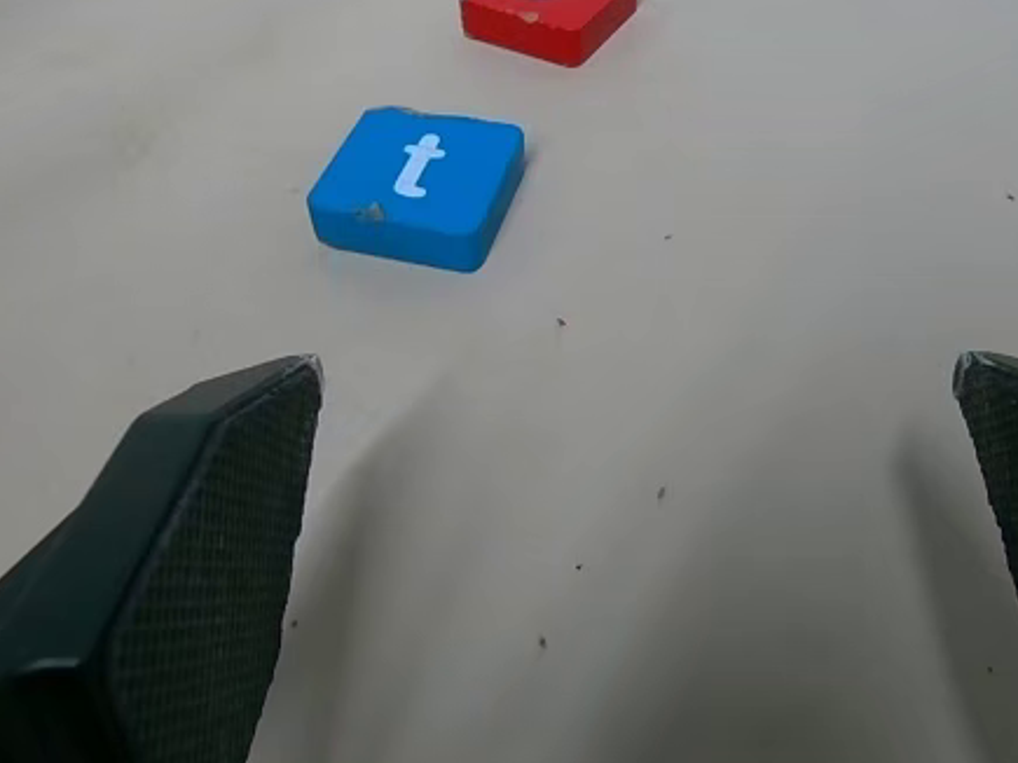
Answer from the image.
> Tell me the width of the blue block @ column 417, row 186 in the real world.
about 3.1 centimeters
> Which has the larger distance to the camera, the red letter block @ column 548, row 5 or the blue block @ column 417, row 186?
the red letter block
